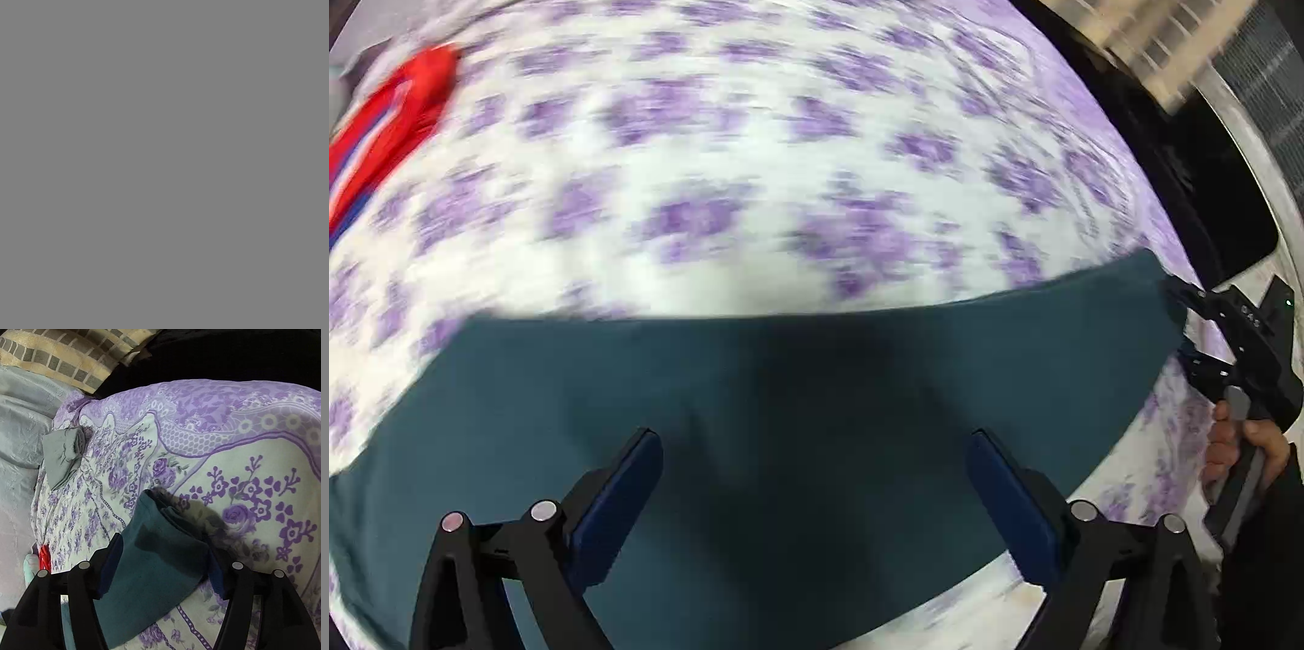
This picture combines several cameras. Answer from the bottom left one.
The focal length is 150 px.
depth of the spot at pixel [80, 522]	296 mm
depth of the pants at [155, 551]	121 mm
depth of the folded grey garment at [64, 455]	433 mm
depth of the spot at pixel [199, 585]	97 mm
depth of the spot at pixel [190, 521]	122 mm
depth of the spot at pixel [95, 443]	397 mm
